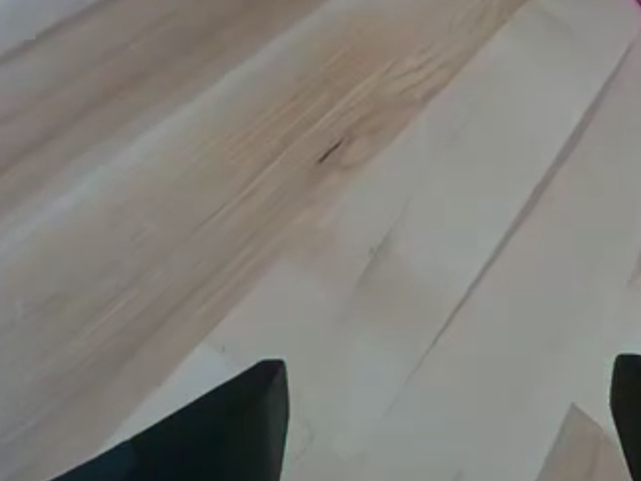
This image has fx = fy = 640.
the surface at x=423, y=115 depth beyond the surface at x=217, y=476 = 12.3 centimetres
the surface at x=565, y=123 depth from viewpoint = 22.4 centimetres
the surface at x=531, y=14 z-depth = 24.2 centimetres
